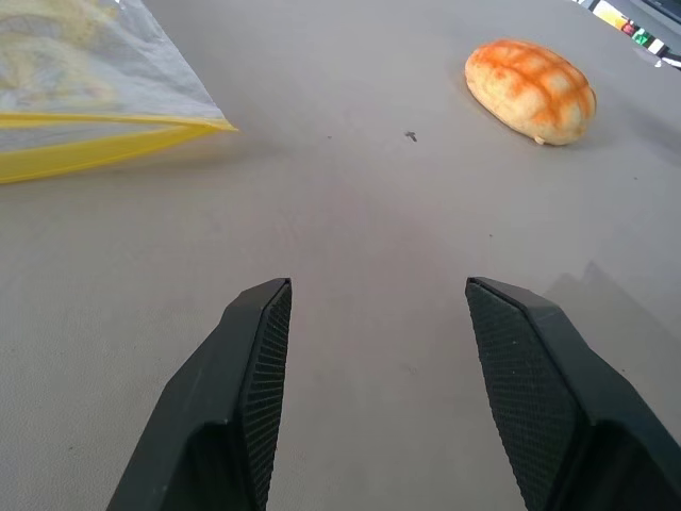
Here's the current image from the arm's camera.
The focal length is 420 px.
**Find which of the spot at pixel (27, 431) and the spot at pixel (146, 16) lies farther from the camera.**
Between the spot at pixel (27, 431) and the spot at pixel (146, 16), the greater distance from the camera belongs to the spot at pixel (146, 16).

**Find which of the spot at pixel (69, 434) and the spot at pixel (129, 76) lies farther from the camera.**
Between the spot at pixel (69, 434) and the spot at pixel (129, 76), the greater distance from the camera belongs to the spot at pixel (129, 76).

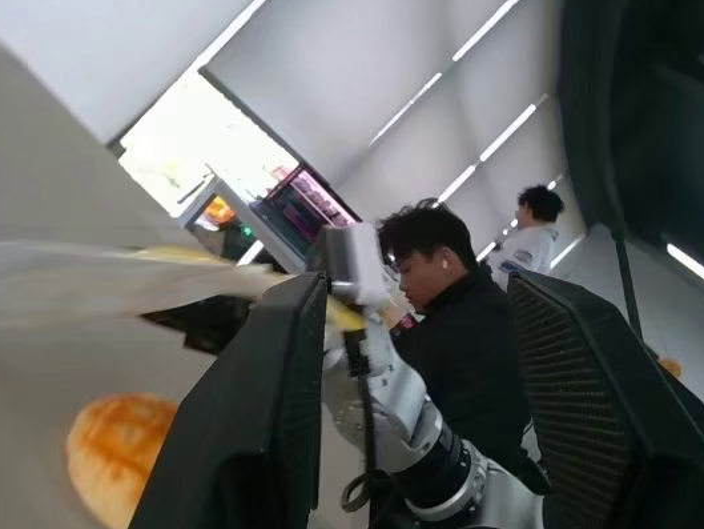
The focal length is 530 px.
**Find which of the spot at pixel (367, 415) and the spot at pixel (658, 388) lies farther from the camera.**
Between the spot at pixel (367, 415) and the spot at pixel (658, 388), the greater distance from the camera belongs to the spot at pixel (367, 415).

**Find which of the spot at pixel (185, 317) and the spot at pixel (548, 429) lies farther from the camera.**
Between the spot at pixel (185, 317) and the spot at pixel (548, 429), the greater distance from the camera belongs to the spot at pixel (185, 317).

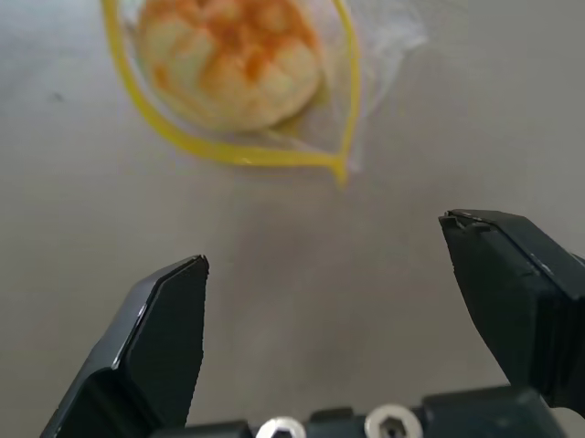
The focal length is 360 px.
**Find which of the spot at pixel (517, 308) and the spot at pixel (465, 258) lies farther from the camera.**
Between the spot at pixel (517, 308) and the spot at pixel (465, 258), the greater distance from the camera belongs to the spot at pixel (465, 258).

**Find which of the spot at pixel (196, 262) and the spot at pixel (560, 397) lies farther from the camera.**
Between the spot at pixel (196, 262) and the spot at pixel (560, 397), the greater distance from the camera belongs to the spot at pixel (196, 262).

